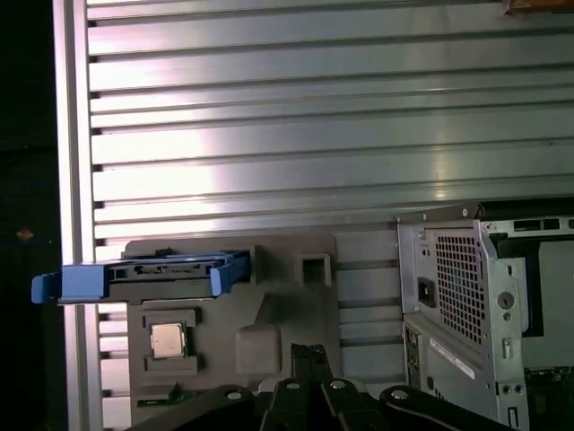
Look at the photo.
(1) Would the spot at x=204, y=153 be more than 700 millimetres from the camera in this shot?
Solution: no
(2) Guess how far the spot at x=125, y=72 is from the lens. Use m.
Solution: about 0.379 metres
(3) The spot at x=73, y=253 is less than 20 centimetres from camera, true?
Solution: no
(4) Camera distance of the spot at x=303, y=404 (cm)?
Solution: about 9.8 centimetres
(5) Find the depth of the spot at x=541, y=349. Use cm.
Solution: about 21.1 centimetres
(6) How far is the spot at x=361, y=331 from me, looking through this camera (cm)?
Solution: about 36.7 centimetres
